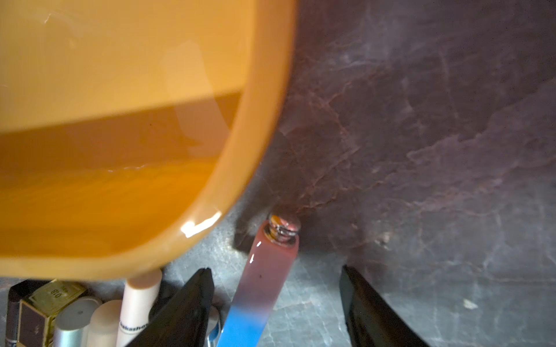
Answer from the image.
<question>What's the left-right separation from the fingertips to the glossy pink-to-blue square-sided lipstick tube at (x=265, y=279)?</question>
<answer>Left 0.5 cm</answer>
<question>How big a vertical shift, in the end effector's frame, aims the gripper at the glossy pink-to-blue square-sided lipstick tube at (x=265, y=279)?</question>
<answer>Up 0.5 cm</answer>
